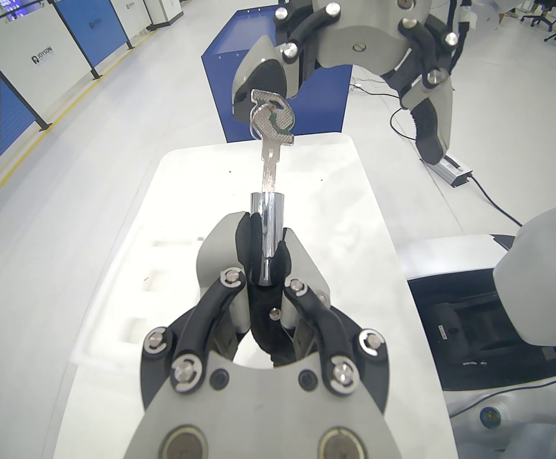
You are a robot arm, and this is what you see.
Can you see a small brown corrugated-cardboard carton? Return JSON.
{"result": false}
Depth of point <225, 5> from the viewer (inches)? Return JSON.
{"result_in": 184.3}
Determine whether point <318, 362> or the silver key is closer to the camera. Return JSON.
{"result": "point <318, 362>"}
